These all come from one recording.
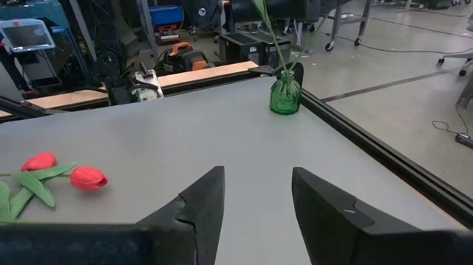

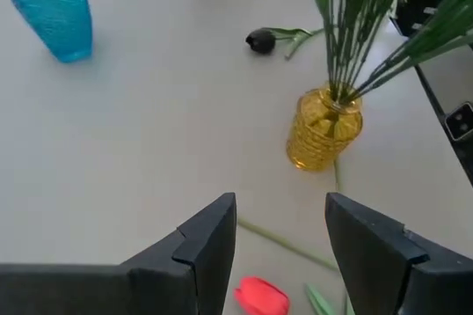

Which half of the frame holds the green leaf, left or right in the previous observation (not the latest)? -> left
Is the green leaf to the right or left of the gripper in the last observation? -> right
